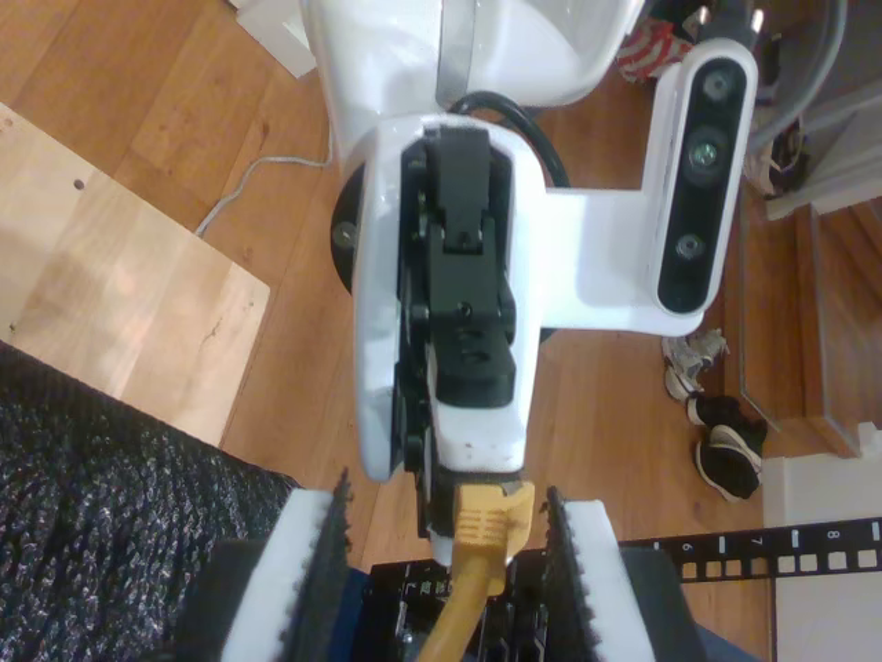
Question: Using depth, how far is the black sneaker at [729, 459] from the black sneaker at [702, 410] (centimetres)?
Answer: Estimated: 20.3 cm.

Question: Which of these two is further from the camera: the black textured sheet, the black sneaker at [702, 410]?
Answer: The black sneaker.

